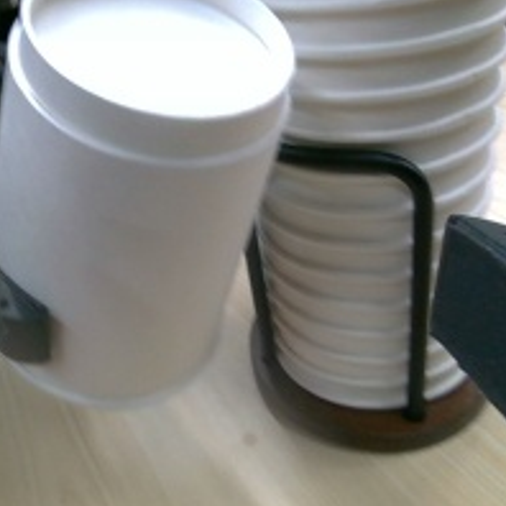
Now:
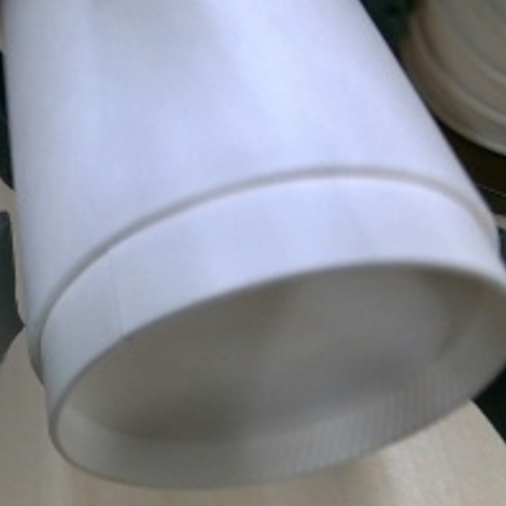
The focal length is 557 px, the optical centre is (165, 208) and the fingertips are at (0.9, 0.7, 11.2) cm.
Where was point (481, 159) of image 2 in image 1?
[354, 415]
